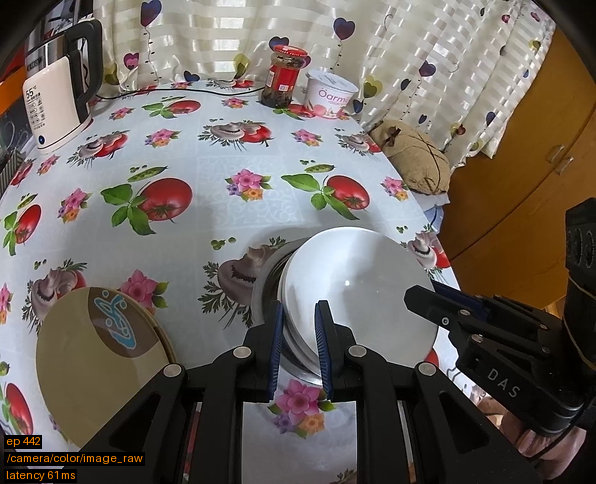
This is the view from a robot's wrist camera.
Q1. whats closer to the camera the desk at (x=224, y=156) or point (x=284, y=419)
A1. point (x=284, y=419)

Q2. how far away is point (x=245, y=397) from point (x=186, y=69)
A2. about 0.601 m

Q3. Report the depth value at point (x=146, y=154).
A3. about 0.252 m

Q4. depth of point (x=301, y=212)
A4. about 0.269 m

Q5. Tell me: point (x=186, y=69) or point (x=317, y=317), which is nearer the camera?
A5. point (x=317, y=317)

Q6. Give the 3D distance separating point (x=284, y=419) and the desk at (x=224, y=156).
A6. about 0.313 m

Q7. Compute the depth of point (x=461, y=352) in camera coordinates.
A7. about 0.082 m

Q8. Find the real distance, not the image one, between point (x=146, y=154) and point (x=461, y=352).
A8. about 0.385 m

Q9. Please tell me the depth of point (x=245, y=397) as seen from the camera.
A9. about 0.064 m

